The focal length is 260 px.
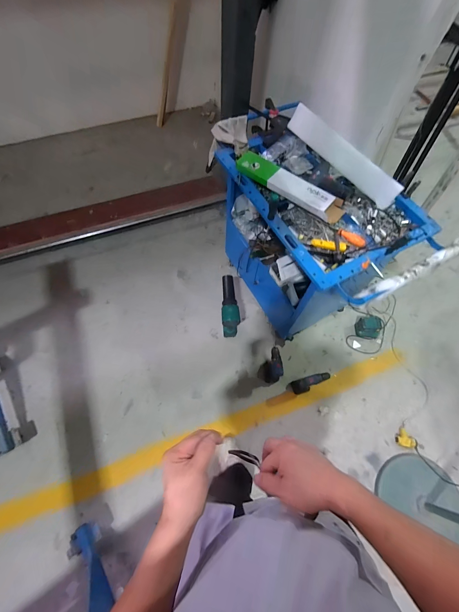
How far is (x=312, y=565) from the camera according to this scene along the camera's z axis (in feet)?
0.94

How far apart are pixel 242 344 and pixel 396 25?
59.10 inches

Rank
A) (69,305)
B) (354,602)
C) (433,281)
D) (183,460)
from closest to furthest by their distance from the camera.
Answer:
(354,602) < (183,460) < (69,305) < (433,281)

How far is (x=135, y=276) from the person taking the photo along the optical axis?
1801mm

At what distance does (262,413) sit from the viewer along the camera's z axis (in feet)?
4.71

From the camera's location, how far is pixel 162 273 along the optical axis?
1.82 metres

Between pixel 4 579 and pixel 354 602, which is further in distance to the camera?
pixel 4 579

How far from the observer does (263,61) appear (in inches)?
65.26

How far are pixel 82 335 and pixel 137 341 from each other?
0.36 m

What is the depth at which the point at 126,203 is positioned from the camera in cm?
191.6

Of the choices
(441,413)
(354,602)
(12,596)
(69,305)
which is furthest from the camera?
(69,305)

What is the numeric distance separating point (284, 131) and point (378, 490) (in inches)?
69.98

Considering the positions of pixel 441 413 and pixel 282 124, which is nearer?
pixel 282 124

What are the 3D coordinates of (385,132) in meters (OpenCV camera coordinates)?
(0.673, -0.748, 1.134)

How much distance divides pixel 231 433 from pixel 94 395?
0.75 meters

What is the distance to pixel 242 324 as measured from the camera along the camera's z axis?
1646mm

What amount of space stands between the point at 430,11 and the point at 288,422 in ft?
5.57

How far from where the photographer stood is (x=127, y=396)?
4.653 ft

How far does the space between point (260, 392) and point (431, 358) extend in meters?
1.20

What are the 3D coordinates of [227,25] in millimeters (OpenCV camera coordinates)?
(-10, -1319, 1235)

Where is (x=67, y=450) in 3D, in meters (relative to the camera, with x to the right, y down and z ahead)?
(-0.816, 0.729, 1.324)

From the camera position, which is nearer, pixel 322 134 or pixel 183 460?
pixel 183 460

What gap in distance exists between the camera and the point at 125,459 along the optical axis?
4.355ft
